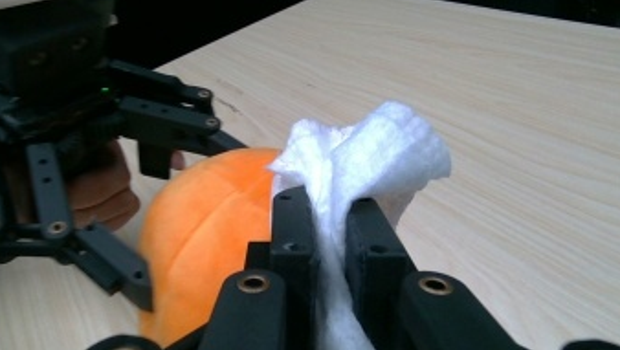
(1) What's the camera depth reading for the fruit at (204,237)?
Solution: The camera is 10.6 cm from the fruit at (204,237).
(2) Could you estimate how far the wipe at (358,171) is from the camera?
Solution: Its depth is about 9.8 cm.
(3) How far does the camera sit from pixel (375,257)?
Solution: Roughly 7.4 cm.
